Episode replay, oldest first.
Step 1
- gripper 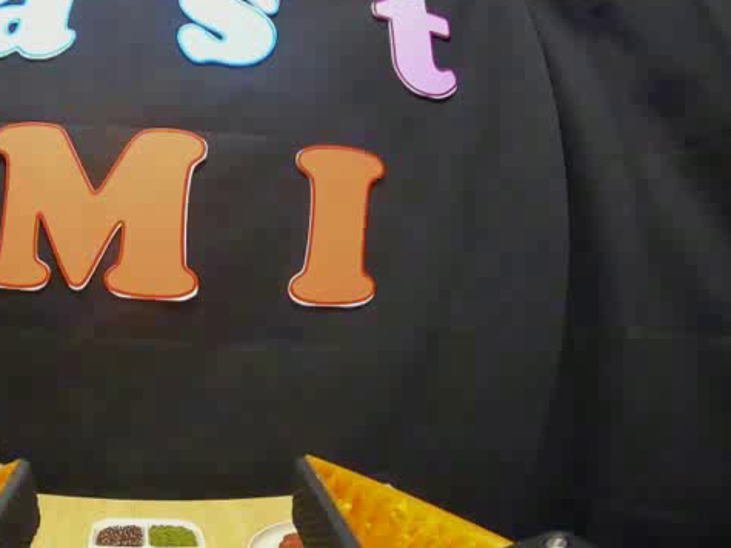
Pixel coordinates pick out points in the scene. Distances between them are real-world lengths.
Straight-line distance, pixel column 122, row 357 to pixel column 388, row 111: 26.9 inches.
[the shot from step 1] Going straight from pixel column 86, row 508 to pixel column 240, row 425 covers 12.0 inches.
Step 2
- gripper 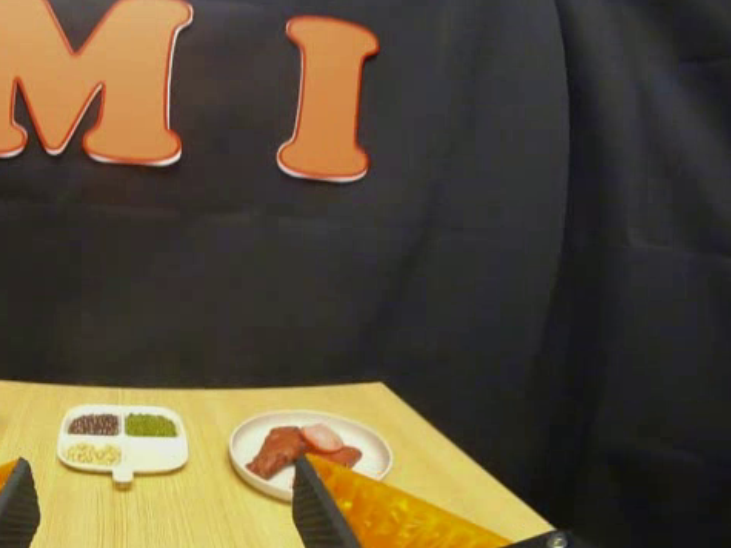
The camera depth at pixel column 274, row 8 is 27.7 inches.
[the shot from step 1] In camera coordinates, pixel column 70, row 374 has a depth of 27.6 inches.
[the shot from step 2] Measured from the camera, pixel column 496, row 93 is 34.6 inches away.
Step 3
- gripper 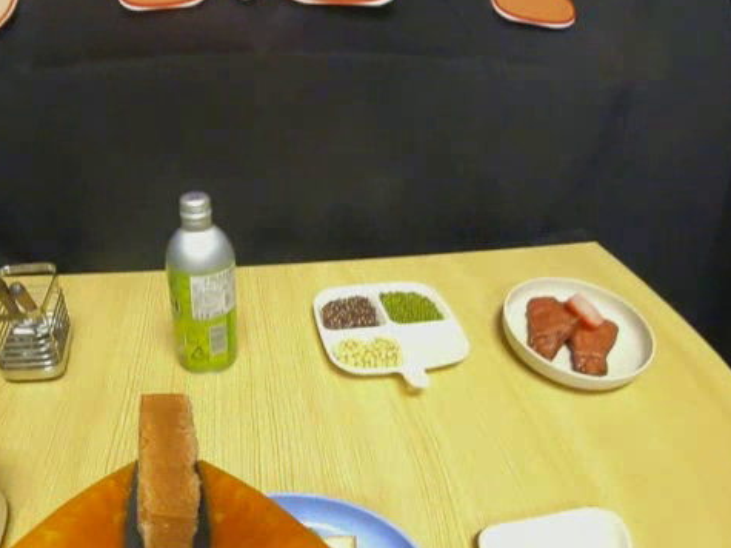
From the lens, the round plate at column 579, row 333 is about 22.6 inches away.
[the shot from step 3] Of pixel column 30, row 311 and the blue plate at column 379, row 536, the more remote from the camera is pixel column 30, row 311.
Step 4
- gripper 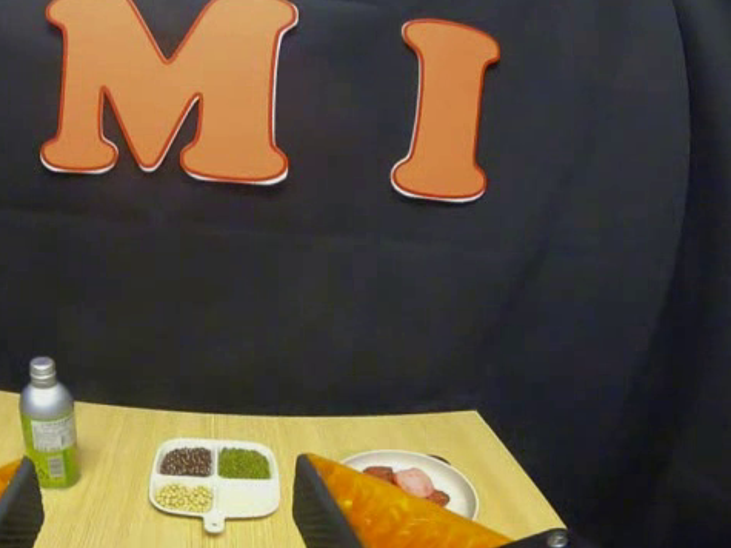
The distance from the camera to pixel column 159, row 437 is 24.7 inches.
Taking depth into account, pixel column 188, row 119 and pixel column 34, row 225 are 12.1 inches apart.
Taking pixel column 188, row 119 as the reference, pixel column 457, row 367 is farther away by 9.4 inches.
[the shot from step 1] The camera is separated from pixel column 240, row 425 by 32.1 inches.
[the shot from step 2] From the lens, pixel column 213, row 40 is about 26.7 inches away.
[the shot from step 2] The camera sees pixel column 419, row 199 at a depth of 34.5 inches.
